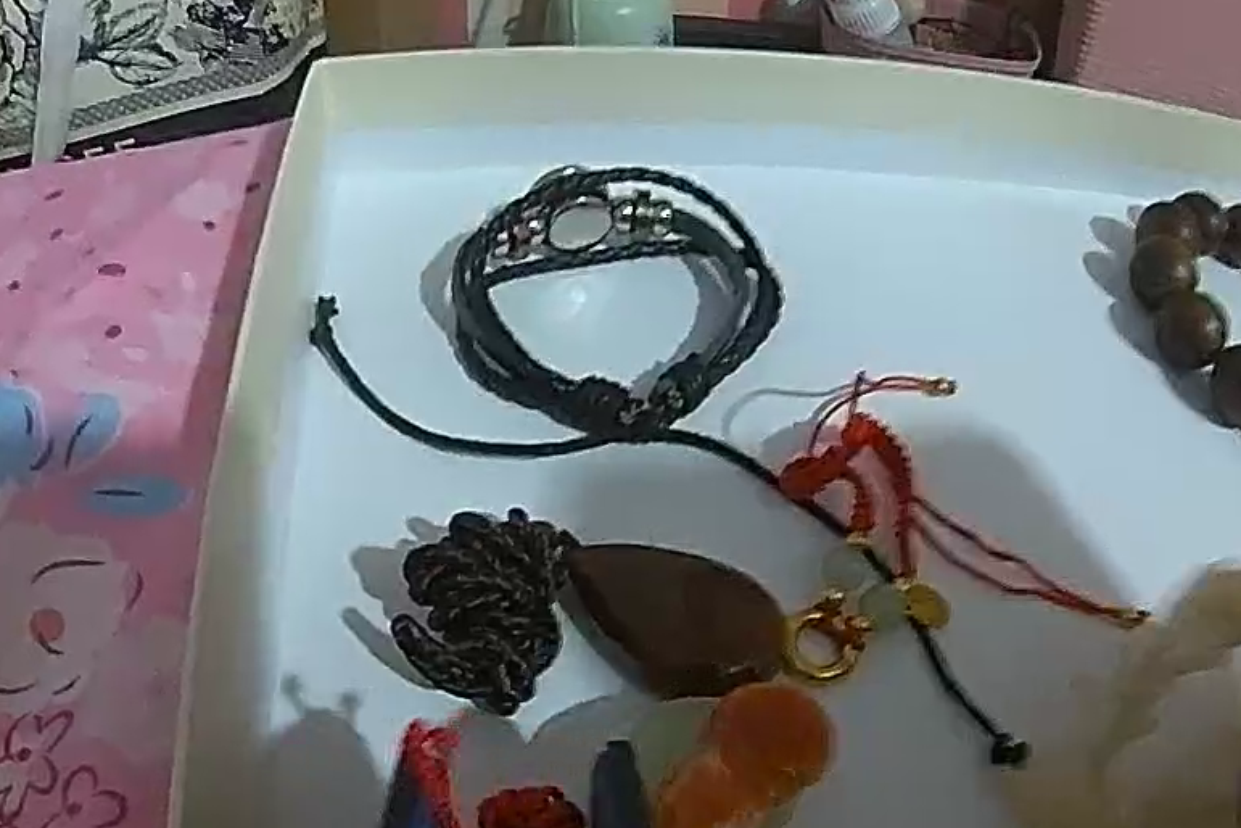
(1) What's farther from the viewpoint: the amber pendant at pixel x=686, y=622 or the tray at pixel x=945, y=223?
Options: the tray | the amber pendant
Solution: the tray
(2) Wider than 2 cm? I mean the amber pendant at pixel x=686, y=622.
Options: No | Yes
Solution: Yes
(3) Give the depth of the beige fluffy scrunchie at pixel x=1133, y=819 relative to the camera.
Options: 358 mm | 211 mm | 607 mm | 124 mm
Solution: 124 mm
